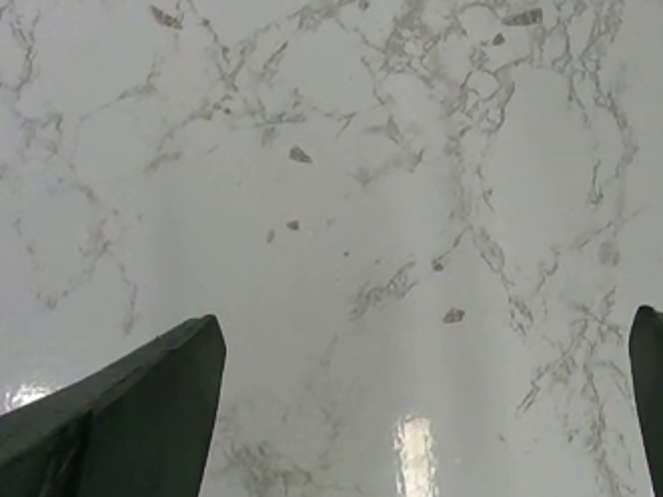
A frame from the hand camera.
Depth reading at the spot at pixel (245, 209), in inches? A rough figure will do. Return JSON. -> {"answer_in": 14}
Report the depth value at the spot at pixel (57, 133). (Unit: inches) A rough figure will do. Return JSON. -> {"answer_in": 14}
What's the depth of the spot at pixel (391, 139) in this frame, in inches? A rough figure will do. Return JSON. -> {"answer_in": 15}
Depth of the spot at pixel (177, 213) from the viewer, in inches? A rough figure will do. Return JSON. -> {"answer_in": 14}
